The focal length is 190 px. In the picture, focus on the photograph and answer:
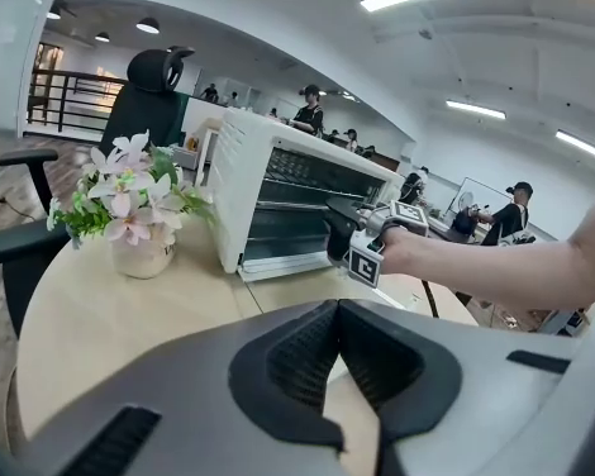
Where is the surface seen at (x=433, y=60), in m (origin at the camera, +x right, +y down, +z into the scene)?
(2.334, -3.198, 1.978)

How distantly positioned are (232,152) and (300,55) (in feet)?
11.370

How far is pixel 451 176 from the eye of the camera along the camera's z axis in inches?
137.60

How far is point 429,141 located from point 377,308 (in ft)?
18.573

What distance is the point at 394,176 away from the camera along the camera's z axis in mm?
424

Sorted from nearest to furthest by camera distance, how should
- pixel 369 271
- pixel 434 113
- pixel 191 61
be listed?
1. pixel 369 271
2. pixel 191 61
3. pixel 434 113

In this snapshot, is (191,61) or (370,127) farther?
(370,127)

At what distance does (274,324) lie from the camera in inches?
3.45

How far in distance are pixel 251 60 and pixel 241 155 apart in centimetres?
465.9

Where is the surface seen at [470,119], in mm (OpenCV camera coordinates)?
(4066, -2777, 2856)

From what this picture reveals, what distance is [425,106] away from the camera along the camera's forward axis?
143.14 inches

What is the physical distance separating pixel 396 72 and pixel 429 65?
84.4 cm

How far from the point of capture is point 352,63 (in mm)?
2586

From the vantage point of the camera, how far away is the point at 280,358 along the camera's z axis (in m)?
0.072

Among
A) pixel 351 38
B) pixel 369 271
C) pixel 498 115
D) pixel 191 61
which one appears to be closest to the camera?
pixel 369 271

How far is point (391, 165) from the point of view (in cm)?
458.0

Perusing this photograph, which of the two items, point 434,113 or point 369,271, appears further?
point 434,113

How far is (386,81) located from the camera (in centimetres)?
296.5

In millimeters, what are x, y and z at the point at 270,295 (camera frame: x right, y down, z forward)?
(-49, 102, 342)

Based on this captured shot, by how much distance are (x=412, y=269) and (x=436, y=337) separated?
20.1 centimetres

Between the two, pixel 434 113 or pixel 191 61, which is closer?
pixel 191 61

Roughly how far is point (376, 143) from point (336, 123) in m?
1.280

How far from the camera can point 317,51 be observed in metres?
2.314
